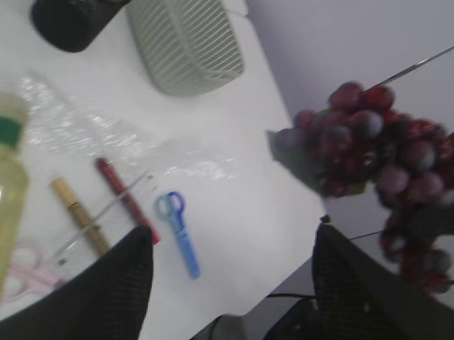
Prompt: Would the horizontal pixel coordinate of the centre be smaller than that of the pink scissors located at x=30, y=278?
A. yes
B. no
Response: B.

Prompt: Would a depth camera at this viewpoint give the bottle located at x=13, y=106 a lesser depth reading than the grape located at x=423, y=159?
A. no
B. yes
Response: A.

Prompt: If I tell someone standing where the camera is to look left of the pink scissors located at x=30, y=278 to find the grape located at x=423, y=159, is that correct advice?
A. yes
B. no
Response: B.

Prompt: Which way, right or left in the image, would the bottle located at x=13, y=106 be shoved if the grape located at x=423, y=159 were pushed straight into it?
A. right
B. left
Response: B.

Prompt: Should a stitched panorama frame go on the left or right edge to reveal more space on the side of the gripper opposite the bottle located at x=13, y=106?
A. left
B. right
Response: B.

